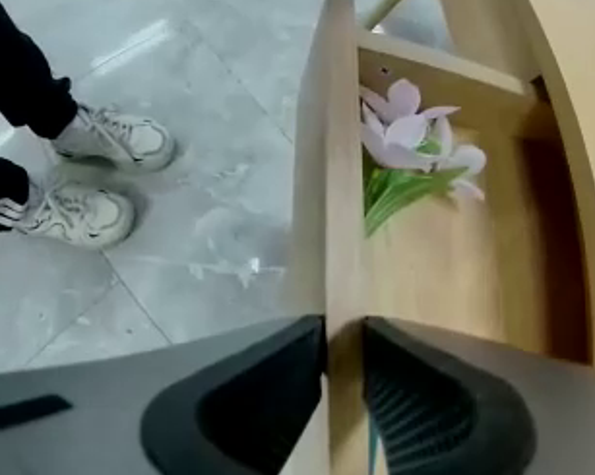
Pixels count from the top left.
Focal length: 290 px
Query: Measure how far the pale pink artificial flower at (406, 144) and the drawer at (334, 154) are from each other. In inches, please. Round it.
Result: 2 inches
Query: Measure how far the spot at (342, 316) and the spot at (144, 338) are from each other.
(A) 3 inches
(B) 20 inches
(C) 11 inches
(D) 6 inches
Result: (B) 20 inches
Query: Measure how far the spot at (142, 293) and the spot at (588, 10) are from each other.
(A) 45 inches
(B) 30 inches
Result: (B) 30 inches
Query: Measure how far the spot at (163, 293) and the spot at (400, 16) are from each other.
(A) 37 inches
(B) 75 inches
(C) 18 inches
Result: (A) 37 inches
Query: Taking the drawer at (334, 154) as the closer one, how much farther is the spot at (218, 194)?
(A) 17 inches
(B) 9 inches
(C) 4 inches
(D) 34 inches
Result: (A) 17 inches
